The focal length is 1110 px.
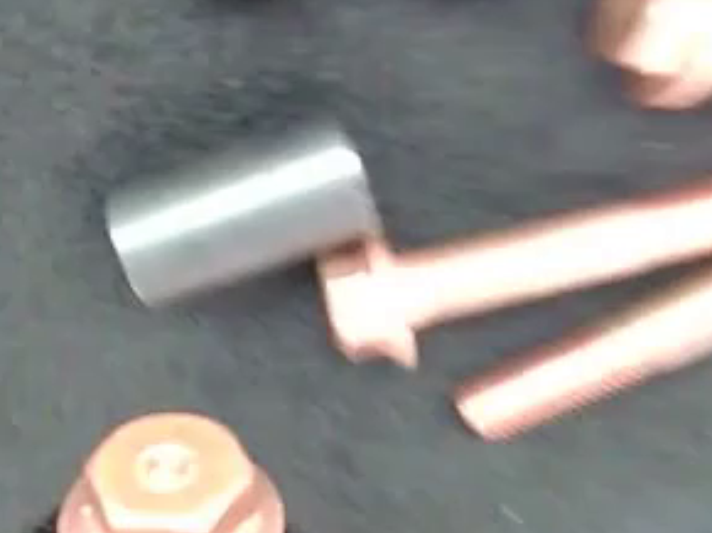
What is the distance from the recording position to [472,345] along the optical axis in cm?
18.5

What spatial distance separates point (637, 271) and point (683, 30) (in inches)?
1.48

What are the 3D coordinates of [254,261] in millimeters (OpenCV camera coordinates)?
(-15, -1, 168)

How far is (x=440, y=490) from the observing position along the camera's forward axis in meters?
0.193

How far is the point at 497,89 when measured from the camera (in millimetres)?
166

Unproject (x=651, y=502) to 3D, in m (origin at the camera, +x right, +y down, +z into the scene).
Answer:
(0.051, 0.041, 0.194)

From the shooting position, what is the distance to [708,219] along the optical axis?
0.173m

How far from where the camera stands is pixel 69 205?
0.173 metres

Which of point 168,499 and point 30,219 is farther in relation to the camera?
point 30,219

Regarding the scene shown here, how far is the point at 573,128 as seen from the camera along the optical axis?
0.169m

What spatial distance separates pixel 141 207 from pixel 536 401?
2.84 inches

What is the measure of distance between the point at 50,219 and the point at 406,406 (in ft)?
0.217

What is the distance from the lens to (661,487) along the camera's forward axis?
7.60 inches

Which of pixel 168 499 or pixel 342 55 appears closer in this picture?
pixel 168 499

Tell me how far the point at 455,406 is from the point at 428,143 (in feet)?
0.152

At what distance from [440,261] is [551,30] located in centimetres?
3.7

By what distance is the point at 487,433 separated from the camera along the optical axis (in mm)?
189

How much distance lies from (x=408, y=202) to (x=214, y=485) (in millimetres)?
78

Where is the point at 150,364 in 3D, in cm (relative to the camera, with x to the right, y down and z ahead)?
(-3.4, 1.6, 18.3)

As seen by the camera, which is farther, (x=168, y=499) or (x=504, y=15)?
(x=504, y=15)

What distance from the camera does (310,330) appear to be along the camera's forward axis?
18.2 cm
